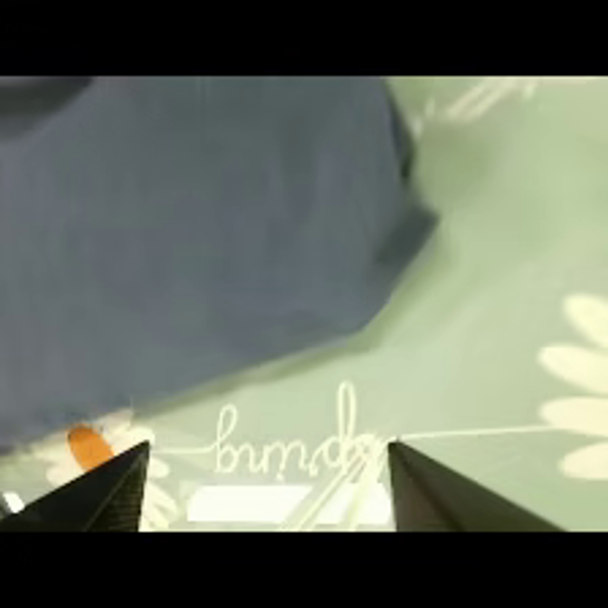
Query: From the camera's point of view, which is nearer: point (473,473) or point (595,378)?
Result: Point (595,378)
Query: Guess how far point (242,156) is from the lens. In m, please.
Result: About 0.245 m
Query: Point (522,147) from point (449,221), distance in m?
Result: About 0.032 m
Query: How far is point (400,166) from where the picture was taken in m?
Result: About 0.216 m
